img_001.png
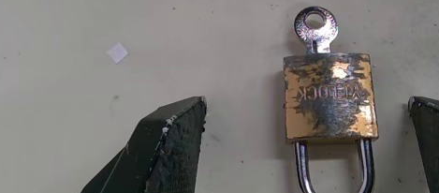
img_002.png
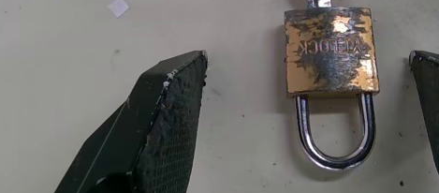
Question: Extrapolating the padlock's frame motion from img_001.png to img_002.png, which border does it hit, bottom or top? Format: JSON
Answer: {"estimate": "top"}

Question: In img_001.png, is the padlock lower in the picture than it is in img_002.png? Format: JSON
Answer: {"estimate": "yes"}

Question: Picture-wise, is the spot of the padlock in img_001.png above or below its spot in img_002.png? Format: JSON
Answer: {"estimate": "below"}

